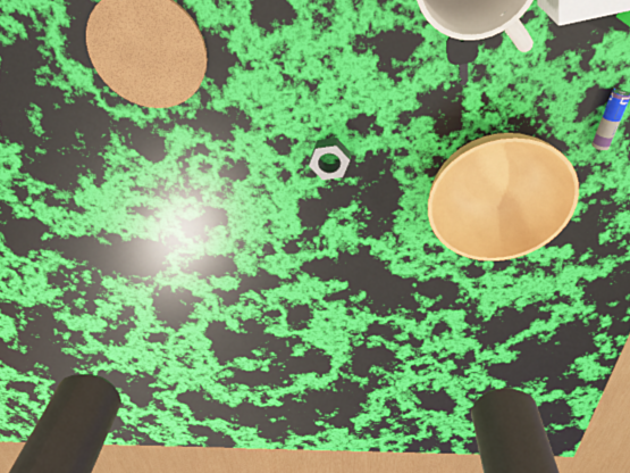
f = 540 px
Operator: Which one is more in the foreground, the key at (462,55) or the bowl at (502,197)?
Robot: Checking the key at (462,55) against the bowl at (502,197), the one with less depth is the key.
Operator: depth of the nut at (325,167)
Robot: The distance between the lens and the nut at (325,167) is 19.4 inches.
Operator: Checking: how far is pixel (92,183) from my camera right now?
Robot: Pixel (92,183) lies at roughly 20.9 inches from the camera.
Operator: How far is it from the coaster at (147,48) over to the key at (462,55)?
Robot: In the real scene, the coaster at (147,48) and the key at (462,55) are separated by 10.1 inches, point to point.
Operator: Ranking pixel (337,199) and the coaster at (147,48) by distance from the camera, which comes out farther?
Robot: Between pixel (337,199) and the coaster at (147,48), the greater distance from the camera belongs to pixel (337,199).
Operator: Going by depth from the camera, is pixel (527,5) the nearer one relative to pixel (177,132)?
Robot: Yes
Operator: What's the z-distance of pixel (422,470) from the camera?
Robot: The distance from the camera to pixel (422,470) comes out to 93.0 inches.
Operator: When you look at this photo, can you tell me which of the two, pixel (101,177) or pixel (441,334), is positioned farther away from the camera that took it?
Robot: Between pixel (441,334) and pixel (101,177), the one that lies farther from the camera is pixel (441,334).
